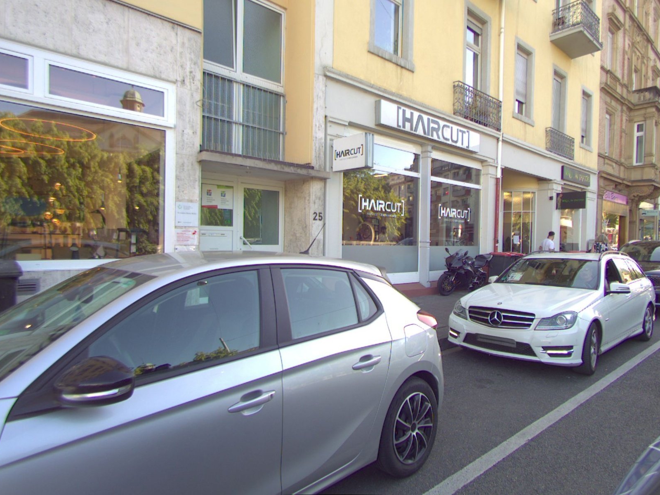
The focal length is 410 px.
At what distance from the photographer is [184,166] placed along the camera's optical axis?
6101 millimetres

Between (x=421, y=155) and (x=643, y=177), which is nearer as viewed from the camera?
(x=421, y=155)

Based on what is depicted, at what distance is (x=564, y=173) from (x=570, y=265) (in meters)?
9.68

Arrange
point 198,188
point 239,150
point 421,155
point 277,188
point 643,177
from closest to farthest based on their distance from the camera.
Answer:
1. point 198,188
2. point 239,150
3. point 277,188
4. point 421,155
5. point 643,177

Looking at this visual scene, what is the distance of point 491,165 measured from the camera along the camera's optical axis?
11971mm

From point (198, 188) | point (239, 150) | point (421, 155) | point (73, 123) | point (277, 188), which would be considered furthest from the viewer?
point (421, 155)

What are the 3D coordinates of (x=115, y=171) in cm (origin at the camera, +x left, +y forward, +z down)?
(468, 894, -159)

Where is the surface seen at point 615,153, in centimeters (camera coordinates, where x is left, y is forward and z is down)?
(-1370, 1953, -437)

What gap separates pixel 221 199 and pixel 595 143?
670 inches

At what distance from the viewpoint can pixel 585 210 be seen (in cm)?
1753

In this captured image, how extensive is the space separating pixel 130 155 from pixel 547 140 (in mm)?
13356

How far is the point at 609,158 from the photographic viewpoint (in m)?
18.7

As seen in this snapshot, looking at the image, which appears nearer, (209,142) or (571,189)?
(209,142)

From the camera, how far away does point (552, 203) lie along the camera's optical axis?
15126 millimetres

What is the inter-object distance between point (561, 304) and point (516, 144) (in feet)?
30.9

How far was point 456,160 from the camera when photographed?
11.1 meters

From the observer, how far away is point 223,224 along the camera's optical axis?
748 cm

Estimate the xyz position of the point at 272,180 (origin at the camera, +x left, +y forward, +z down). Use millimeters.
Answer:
(1147, 8151, -1288)

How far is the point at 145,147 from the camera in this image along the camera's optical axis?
7.32m

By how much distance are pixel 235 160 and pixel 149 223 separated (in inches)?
78.3

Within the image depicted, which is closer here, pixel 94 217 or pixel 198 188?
pixel 198 188

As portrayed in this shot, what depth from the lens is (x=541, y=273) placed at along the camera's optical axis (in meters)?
6.87

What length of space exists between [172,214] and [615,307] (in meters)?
6.24
